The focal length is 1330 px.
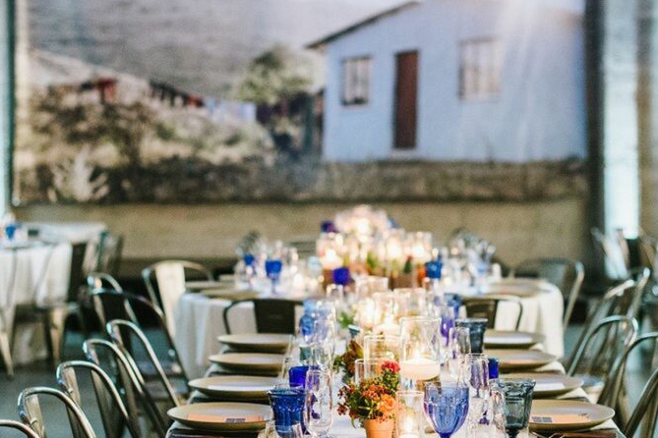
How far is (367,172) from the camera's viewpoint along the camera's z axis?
12658mm

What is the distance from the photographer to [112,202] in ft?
41.4

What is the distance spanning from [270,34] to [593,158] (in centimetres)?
328

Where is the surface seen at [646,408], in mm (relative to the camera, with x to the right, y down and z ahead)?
(948, 565, 3962)

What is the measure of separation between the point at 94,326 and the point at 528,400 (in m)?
8.67

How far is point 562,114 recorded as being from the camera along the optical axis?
1252cm

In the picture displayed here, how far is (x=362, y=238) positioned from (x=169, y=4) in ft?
18.6

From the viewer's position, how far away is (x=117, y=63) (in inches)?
494

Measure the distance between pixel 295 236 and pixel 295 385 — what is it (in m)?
9.40

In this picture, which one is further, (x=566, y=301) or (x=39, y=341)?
(x=566, y=301)

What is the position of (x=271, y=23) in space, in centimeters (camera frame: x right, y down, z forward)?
(-54, -185, 1256)

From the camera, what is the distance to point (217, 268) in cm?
1212

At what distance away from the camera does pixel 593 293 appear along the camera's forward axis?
1211cm

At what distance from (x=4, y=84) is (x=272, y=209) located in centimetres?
278

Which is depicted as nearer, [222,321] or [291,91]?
[222,321]

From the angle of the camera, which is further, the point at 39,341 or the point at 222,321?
the point at 39,341

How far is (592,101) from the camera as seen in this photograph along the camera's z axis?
41.2 feet

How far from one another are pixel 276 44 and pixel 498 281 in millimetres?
5778

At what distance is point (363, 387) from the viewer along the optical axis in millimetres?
3138

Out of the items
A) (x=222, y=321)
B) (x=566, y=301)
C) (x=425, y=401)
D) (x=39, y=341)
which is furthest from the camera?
(x=566, y=301)

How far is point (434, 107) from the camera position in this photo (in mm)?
12600

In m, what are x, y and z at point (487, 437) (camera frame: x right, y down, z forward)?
(0.38, 0.53, 3.20)

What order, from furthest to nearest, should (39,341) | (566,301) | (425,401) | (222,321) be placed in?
(566,301)
(39,341)
(222,321)
(425,401)
